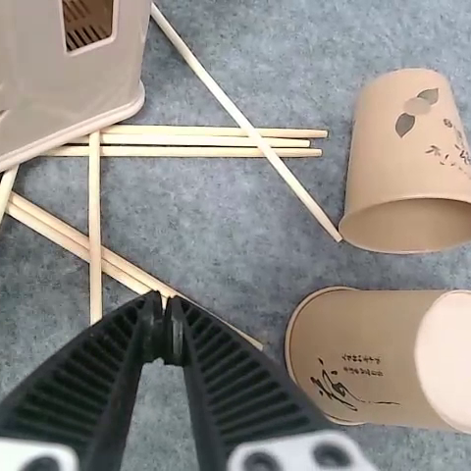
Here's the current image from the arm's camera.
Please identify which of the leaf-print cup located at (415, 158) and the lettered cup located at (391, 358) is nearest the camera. That's the lettered cup.
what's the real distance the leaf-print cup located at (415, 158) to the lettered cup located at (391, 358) My estimate is 101mm.
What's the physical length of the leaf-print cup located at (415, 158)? Maybe 104mm.
